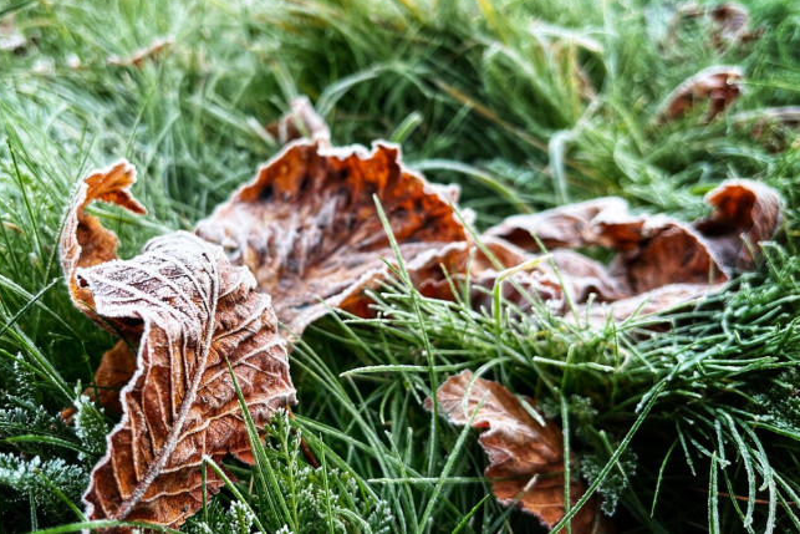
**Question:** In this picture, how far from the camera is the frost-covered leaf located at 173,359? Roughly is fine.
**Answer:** The camera is 19 cm from the frost-covered leaf located at 173,359.

